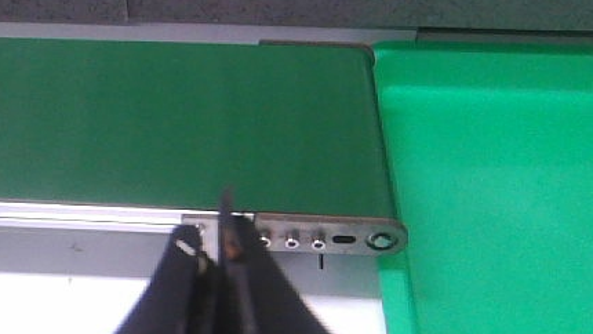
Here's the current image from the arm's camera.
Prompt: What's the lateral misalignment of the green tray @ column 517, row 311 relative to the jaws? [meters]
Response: I'd say 0.175 m right.

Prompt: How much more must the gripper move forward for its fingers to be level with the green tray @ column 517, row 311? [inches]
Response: 8.8 in from the fingertips.

